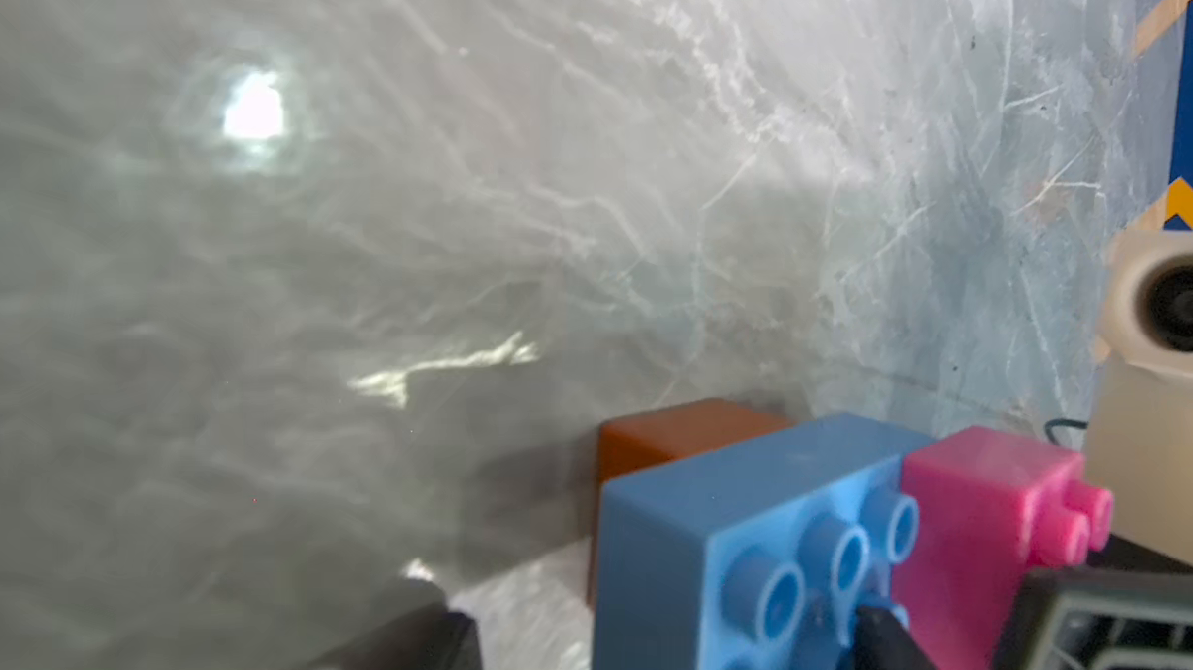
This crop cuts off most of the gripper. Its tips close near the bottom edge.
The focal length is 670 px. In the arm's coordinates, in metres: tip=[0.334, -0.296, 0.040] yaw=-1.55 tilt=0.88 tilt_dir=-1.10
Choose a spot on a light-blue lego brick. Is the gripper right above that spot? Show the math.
Light-blue lego brick: pixel (752, 537)
Where the gripper would land: (669, 646)
Offset right in the picture ≈ 0.000 m
Offset up in the picture ≈ 0.021 m
Picture right, in the arm's axes = (cos(yaw), sin(yaw)) = (cos(-1.55), sin(-1.55)) = (0.021, -1.000)
Picture up, in the arm's axes = (-sin(yaw), cos(yaw)) = (1.000, 0.021)
Move = offset right * picture right + offset up * picture up = 0.000 * (0.021, -1.000) + 0.021 * (1.000, 0.021) = (0.021, 0.000) m
Goal = tip + move = (0.334, -0.296) + (0.021, 0.000) = (0.355, -0.296) m
Distance to move = sqrt(0.021^2 + 0.000^2) = 0.021 m
Lined up (within 0.02 m)? 0.021 >= 0.02, so no
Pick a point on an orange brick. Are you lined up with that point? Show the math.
Orange brick: pixel (639, 441)
Where the gripper would land: (669, 646)
Offset right in the picture ≈ 0.009 m (measured in the arm's xy plane; from this camera angle, the point appears left of the landing spot)
Offset up in the picture ≈ 0.023 m
Picture right, in the arm's axes = (cos(yaw), sin(yaw)) = (cos(-1.55), sin(-1.55)) = (0.021, -1.000)
Picture up, in the arm's axes = (-sin(yaw), cos(yaw)) = (1.000, 0.021)
Move = offset right * picture right + offset up * picture up = 0.009 * (0.021, -1.000) + 0.023 * (1.000, 0.021) = (0.023, -0.009) m
Goal = tip + move = (0.334, -0.296) + (0.023, -0.009) = (0.357, -0.305) m
Distance to move = sqrt(0.023^2 + (-0.009)^2) = 0.025 m
Lined up (within 0.02 m)? 0.025 >= 0.02, so no
